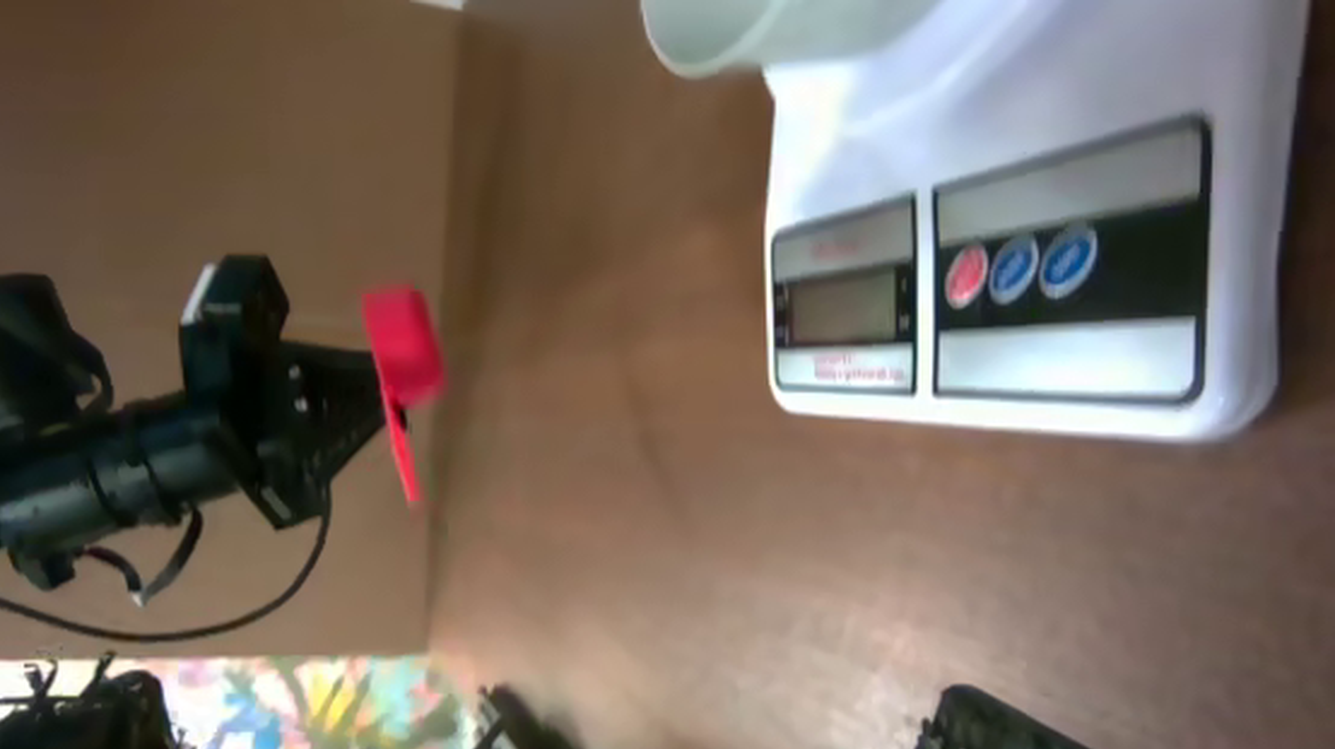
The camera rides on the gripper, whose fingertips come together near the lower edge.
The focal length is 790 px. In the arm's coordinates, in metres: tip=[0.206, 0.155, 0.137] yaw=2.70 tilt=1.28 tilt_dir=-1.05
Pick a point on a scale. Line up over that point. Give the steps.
Scale: at (1027, 179)
Where the gripper would land: (1317, 663)
Gap right in the picture ≈ -0.031 m
Gap up in the picture ≈ 0.107 m
Picture right, in the arm's axes = (cos(yaw), sin(yaw)) = (cos(2.70), sin(2.70)) = (-0.904, 0.427)
Picture up, in the arm's axes = (-sin(yaw), cos(yaw)) = (-0.427, -0.904)
Move = gap right * picture right + gap up * picture up = -0.031 * (-0.904, 0.427) + 0.107 * (-0.427, -0.904) = (-0.018, -0.110) m
New position = tip + move = (0.206, 0.155) + (-0.018, -0.110) = (0.188, 0.045) m
Distance to move = sqrt((-0.018)^2 + (-0.110)^2) = 0.111 m
Lined up to begin with (within 0.02 m)? 0.111 >= 0.02, so no
